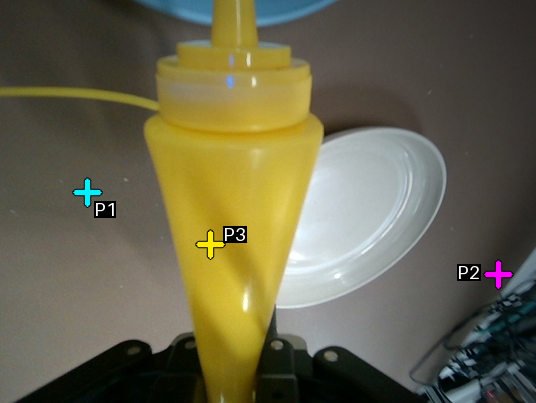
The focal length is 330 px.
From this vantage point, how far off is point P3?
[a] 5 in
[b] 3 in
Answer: [b]
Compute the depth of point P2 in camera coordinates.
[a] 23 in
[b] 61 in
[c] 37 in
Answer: [a]
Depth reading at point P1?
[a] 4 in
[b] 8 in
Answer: [b]
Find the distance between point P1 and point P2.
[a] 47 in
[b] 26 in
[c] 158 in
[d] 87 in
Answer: [b]
